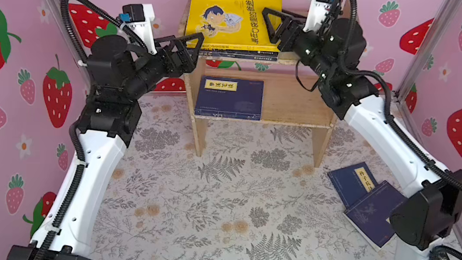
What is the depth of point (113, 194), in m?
0.97
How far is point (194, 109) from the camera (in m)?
0.88
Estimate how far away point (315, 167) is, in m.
1.03
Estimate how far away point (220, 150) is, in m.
1.07
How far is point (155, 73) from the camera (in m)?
0.59
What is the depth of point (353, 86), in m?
0.59
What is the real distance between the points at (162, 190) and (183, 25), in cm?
51.7
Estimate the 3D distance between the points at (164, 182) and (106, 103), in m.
0.52
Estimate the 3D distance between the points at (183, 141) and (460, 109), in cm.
87.4
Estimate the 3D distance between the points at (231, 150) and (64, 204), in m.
0.68
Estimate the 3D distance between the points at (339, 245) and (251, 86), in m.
0.51
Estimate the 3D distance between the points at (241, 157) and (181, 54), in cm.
54.2
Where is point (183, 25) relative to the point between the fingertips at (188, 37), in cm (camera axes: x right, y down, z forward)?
-1.5, -3.6, 3.6
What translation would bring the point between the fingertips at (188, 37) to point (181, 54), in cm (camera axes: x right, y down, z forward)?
-0.1, 5.4, -8.5
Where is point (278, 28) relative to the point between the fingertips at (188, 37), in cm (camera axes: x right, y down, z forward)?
18.8, -1.1, -2.9
